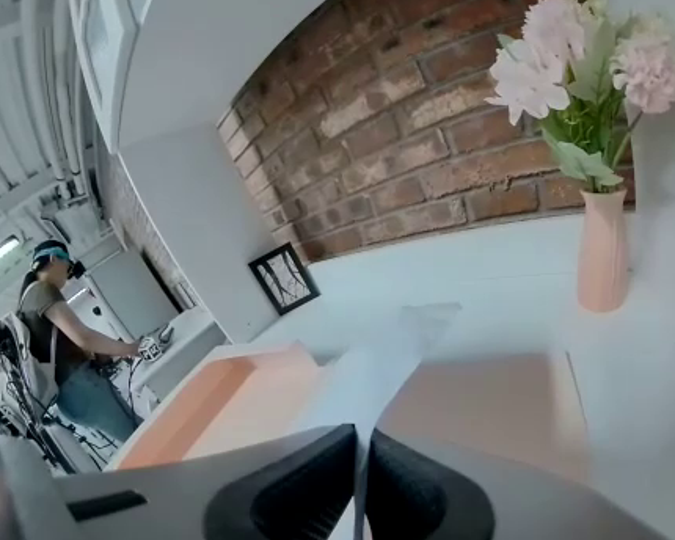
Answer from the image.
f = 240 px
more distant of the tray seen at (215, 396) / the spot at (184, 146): the spot at (184, 146)
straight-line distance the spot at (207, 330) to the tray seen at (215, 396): 753 millimeters
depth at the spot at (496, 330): 234 millimeters
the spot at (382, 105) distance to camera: 387 millimeters
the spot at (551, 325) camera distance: 197 millimeters
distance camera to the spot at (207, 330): 987 millimeters
